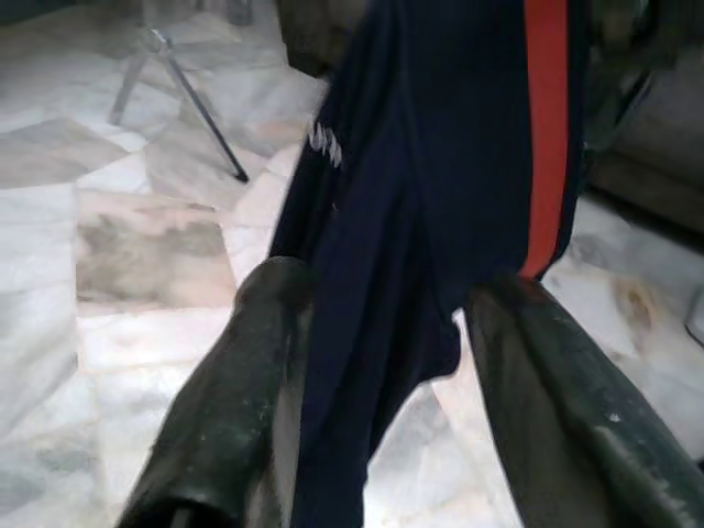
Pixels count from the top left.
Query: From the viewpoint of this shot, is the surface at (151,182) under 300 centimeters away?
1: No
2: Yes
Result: 2
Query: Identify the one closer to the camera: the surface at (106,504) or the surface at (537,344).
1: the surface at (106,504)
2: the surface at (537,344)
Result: 2
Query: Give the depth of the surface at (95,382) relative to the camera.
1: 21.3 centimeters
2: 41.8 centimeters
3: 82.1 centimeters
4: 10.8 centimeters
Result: 3
